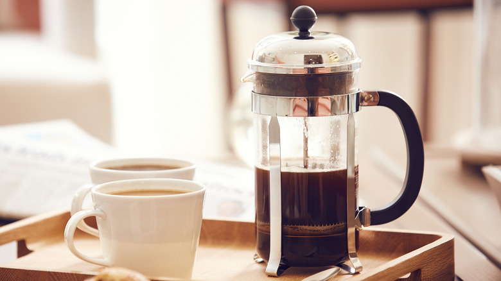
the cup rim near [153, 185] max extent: 9.9 cm.
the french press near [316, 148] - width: 14.4 cm.
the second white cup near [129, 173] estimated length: 12.0 cm.
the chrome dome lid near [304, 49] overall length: 8.6 cm.
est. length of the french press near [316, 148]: 22.4 cm.
